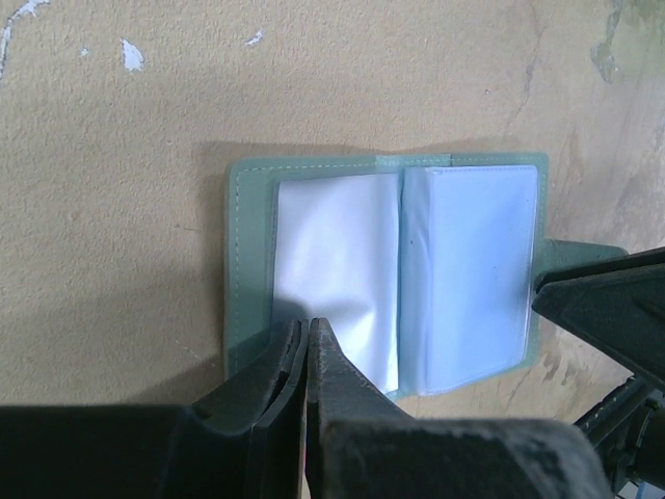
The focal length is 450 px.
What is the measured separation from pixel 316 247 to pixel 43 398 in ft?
0.289

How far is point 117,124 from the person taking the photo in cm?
11.4

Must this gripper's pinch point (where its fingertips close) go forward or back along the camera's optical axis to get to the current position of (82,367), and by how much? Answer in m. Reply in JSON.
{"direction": "back", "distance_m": 0.031}

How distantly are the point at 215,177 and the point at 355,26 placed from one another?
74 millimetres

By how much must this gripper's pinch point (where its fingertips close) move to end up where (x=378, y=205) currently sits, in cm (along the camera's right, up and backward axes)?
(2.5, 4.3, -1.6)

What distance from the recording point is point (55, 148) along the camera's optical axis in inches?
4.20

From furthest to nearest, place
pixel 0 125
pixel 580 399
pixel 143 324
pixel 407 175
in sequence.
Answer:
pixel 580 399 → pixel 407 175 → pixel 143 324 → pixel 0 125

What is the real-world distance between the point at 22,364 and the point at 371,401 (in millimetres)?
89

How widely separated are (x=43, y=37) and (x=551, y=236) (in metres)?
0.251

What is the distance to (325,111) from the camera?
0.498 feet

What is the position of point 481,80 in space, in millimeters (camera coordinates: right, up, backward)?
(67, 75, -199)

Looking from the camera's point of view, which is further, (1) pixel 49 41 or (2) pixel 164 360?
(2) pixel 164 360

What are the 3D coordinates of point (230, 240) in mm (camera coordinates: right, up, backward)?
(-31, 3, -136)

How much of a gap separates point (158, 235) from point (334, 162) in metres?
0.063

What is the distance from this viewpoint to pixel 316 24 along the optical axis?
0.145 meters

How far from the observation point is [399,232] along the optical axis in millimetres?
173

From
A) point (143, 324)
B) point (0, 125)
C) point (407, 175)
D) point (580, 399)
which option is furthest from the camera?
point (580, 399)

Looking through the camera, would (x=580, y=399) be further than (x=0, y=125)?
Yes

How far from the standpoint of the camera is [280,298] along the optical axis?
147 millimetres

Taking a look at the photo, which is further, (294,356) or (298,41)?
(298,41)

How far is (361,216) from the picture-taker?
0.525 feet

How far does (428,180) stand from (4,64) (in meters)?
0.130

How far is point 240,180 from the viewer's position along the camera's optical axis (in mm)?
135

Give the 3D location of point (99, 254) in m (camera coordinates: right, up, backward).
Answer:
(-0.061, -0.001, -0.116)

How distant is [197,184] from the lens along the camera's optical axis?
0.129 metres

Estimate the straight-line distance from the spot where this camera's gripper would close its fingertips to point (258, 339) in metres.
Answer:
0.017

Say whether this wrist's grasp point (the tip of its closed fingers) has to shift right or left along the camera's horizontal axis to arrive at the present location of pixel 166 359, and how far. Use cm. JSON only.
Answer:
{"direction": "left", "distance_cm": 4.1}
